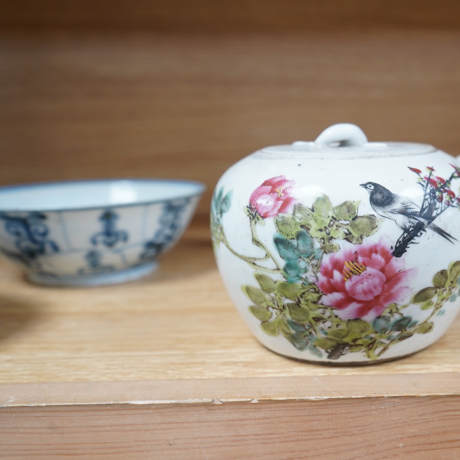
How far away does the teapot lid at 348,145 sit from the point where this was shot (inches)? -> Roughly 14 in from the viewpoint.
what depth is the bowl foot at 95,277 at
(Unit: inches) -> Somewhere near 19 in.
